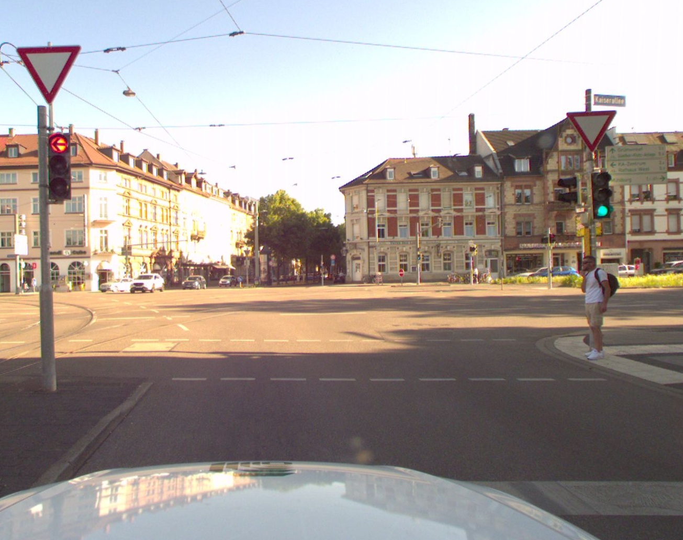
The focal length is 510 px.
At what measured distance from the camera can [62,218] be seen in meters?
52.9

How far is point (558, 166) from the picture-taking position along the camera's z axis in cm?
6233

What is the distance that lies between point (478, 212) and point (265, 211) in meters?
24.2

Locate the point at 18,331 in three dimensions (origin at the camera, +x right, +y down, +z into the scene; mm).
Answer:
(-8224, 1555, 11611)

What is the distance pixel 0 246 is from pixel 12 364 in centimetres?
5612

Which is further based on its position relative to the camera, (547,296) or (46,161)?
(547,296)

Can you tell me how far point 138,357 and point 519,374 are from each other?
5.84 metres

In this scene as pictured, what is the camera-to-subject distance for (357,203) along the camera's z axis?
60.0 m

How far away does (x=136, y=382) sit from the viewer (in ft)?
20.9

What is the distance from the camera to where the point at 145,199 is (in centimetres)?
6324

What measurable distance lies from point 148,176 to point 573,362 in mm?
62635

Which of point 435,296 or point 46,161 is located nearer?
point 46,161

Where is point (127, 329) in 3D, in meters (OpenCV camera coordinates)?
(-5.49, 1.49, 12.18)

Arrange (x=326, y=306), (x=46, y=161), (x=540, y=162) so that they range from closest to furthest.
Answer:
(x=46, y=161) → (x=326, y=306) → (x=540, y=162)

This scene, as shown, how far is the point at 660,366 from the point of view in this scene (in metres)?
8.47

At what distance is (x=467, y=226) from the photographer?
61.2 metres

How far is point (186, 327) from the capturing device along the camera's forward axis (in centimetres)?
1254

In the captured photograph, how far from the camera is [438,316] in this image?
16.5 meters

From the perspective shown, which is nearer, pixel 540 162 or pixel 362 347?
pixel 362 347

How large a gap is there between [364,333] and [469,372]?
4.31m

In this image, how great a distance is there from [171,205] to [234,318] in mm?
60575

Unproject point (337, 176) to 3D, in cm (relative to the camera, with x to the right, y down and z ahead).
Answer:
(-37, -409, 2295)

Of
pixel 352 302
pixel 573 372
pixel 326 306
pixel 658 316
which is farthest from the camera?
pixel 352 302
